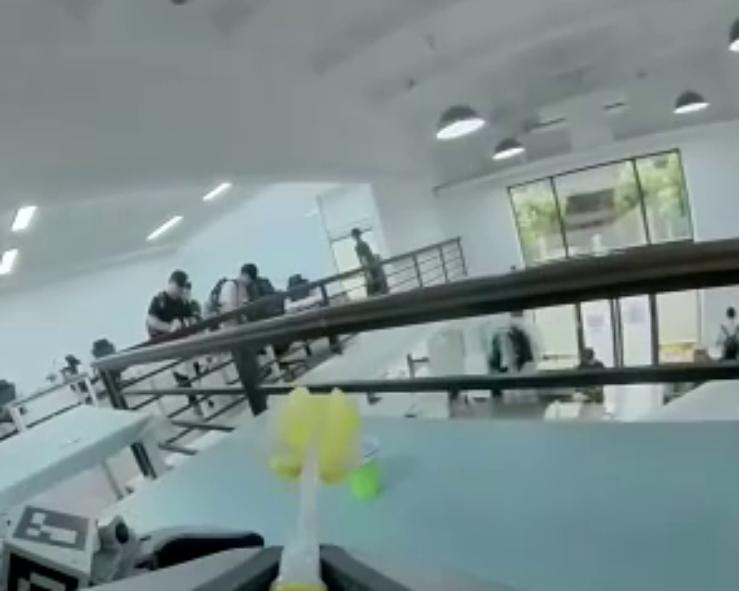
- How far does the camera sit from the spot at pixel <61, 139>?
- 6.9 ft
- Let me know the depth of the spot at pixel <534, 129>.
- 18.7 ft
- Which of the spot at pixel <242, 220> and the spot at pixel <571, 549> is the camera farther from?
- the spot at pixel <242, 220>
